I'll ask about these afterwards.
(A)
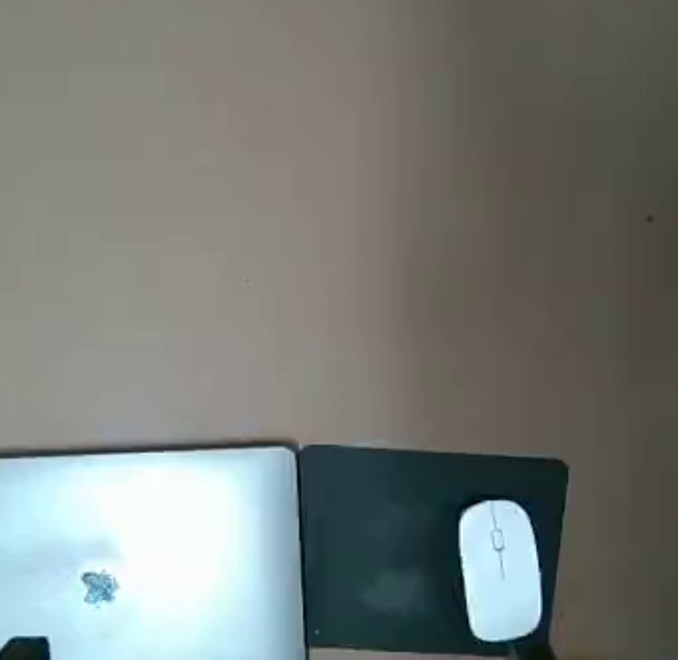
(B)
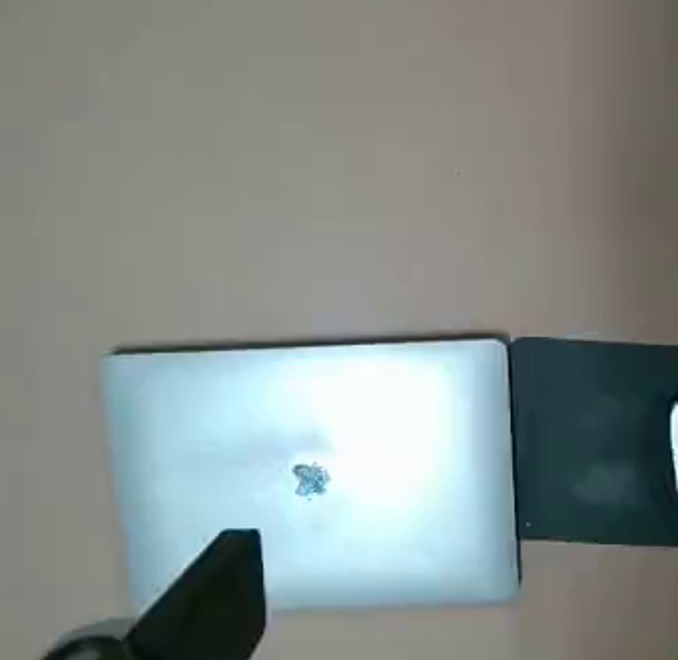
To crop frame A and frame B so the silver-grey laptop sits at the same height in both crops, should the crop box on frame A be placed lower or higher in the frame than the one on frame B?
Lower.

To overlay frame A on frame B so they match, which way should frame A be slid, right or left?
Right.

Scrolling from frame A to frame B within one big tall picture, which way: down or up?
Down.

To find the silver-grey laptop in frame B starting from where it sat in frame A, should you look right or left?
Right.

